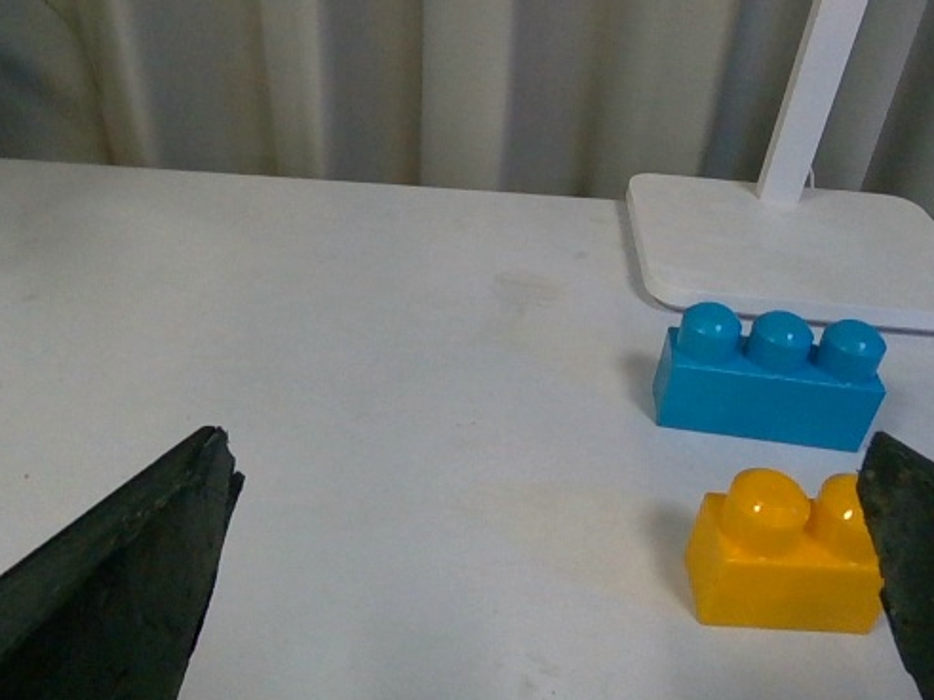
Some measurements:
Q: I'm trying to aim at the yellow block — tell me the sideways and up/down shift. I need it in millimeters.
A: 95 mm right, 132 mm down
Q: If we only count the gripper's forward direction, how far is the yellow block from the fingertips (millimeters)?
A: 100 mm
